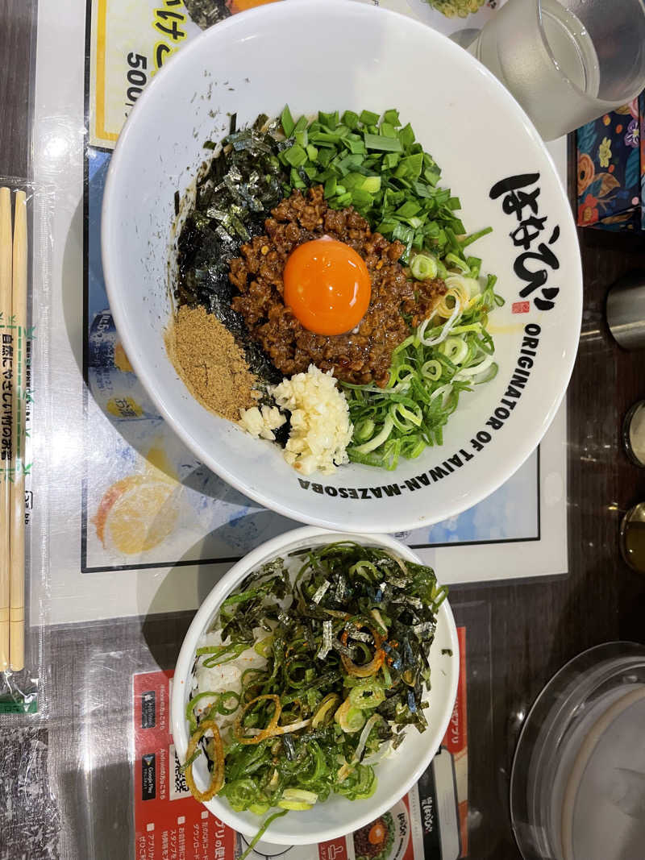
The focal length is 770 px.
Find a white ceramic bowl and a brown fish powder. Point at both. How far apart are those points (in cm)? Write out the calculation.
White ceramic bowl: at (387, 770), depth ~ 36.4 cm
Brown fish powder: at (210, 362), depth ~ 31.8 cm
Difference in the image plane ~ 20.3 cm
Depth difference = 36.4 - 31.8 = 4.6 cm
Distance = sqrt(difference in the image plane**2 + depth difference**2) = sqrt(20.3**2 + 4.6**2) = 20.8 cm
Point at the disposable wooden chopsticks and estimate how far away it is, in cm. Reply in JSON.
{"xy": [19, 428], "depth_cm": 33.8}
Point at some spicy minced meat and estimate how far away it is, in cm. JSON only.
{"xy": [280, 318], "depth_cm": 33.5}
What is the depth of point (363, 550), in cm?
35.9
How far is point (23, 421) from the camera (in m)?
0.340
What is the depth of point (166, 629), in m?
0.365
